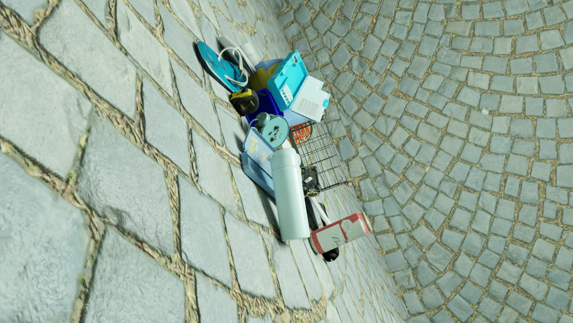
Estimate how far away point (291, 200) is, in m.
0.898
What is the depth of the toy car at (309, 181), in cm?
108.7
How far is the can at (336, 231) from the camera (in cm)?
115.1
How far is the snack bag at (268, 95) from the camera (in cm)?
127.4
